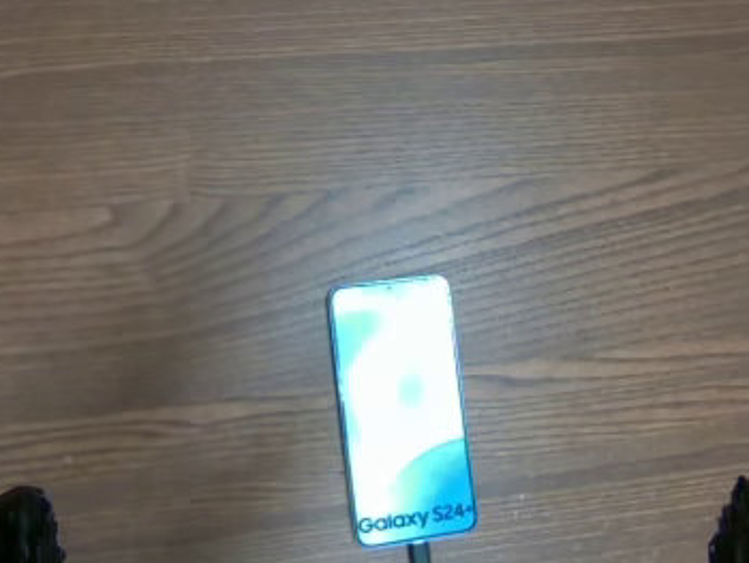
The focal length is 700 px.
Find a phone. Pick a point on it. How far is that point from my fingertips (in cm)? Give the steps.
Where the fingertips would meet: pixel (391, 527), depth ≈ 9.5 cm
Phone: pixel (399, 375), depth ≈ 42.8 cm
Forward = object depth - fingertip depth = 42.8 - 9.5 = 33.3 cm
Right of the fingertips ≈ 0.2 cm
Down from the fingertips ≈ 2.4 cm
Straight-line distance = sqrt(forward^2 + right^2 + down^2) = sqrt(33.3^2 + 0.2^2 + 2.4^2) = 33.4 cm
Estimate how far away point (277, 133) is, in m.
0.44
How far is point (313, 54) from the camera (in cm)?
45.1
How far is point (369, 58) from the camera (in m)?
0.46
